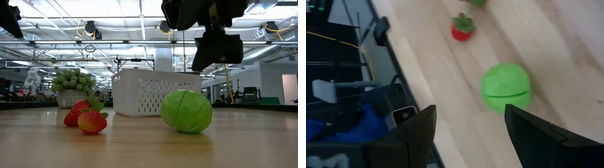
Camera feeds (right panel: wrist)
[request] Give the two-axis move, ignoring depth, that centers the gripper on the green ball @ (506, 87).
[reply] 3.4 centimeters to the right and 0.7 centimeters up.
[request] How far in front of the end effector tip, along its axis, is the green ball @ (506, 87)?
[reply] Around 2.8 centimeters.
